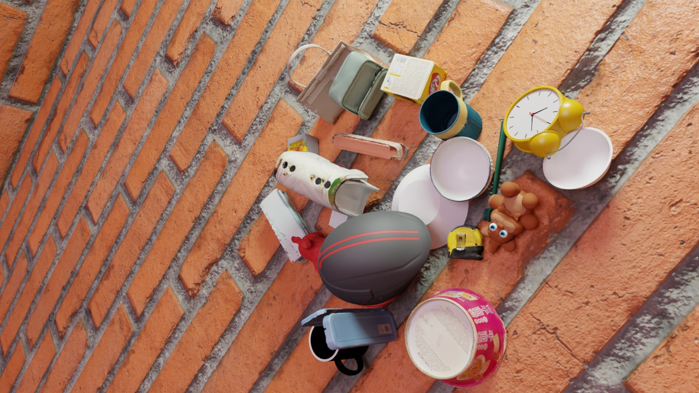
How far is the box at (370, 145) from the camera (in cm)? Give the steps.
Endpoints: (332, 139), (406, 153)
Real span: about 16.8 cm
Span in pixels = sqrt((406 - 332)^2 + (153 - 139)^2) = 75 px
Focal length: about 500 px
Depth = focal length * real span / span in pixels = 500 * 16.8 / 75 = 112.0 cm
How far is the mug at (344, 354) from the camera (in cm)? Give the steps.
Endpoints: (308, 339), (365, 364)
Real span: about 12.4 cm
Span in pixels = sqrt((365 - 308)^2 + (364 - 339)^2) = 62 px
Depth = focal length * real span / span in pixels = 500 * 12.4 / 62 = 100.0 cm
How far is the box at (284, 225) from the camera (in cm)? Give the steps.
Endpoints: (266, 196), (301, 257)
Real span: about 17.2 cm
Span in pixels = sqrt((301 - 266)^2 + (257 - 196)^2) = 70 px
Depth = focal length * real span / span in pixels = 500 * 17.2 / 70 = 122.9 cm
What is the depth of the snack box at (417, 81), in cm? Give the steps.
Endpoints: (387, 69), (439, 89)
Real span: about 11.4 cm
Span in pixels = sqrt((439 - 387)^2 + (89 - 69)^2) = 56 px
Depth = focal length * real span / span in pixels = 500 * 11.4 / 56 = 101.8 cm
